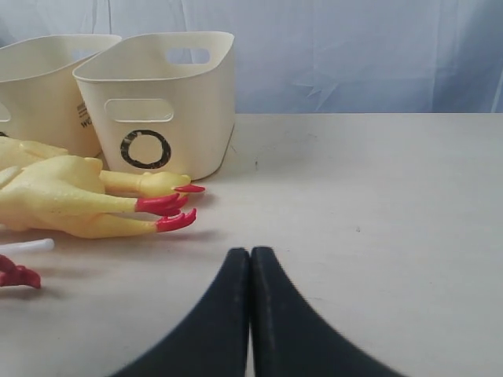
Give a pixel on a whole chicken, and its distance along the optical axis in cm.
(64, 197), 37.7 centimetres
